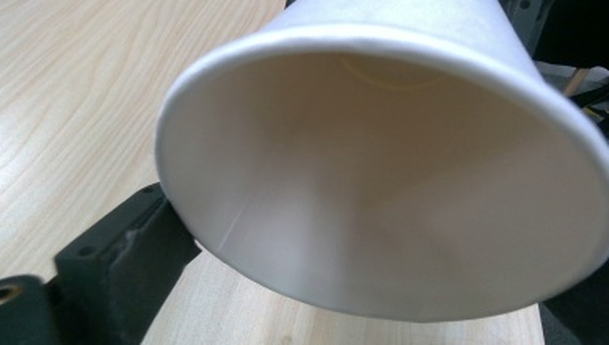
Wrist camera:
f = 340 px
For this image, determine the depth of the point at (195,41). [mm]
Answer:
334mm
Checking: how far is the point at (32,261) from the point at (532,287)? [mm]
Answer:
249mm
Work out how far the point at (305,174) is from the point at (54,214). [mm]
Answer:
199mm
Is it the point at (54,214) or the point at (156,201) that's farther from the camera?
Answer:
the point at (54,214)
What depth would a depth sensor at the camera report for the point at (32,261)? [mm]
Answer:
203mm
